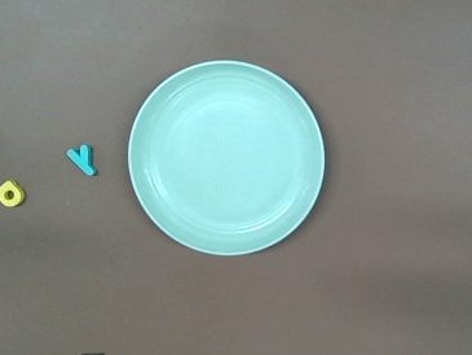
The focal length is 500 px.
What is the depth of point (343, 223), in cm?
54.4
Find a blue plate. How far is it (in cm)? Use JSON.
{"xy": [226, 157], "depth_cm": 52.6}
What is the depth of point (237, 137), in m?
0.521
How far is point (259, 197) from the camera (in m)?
0.533
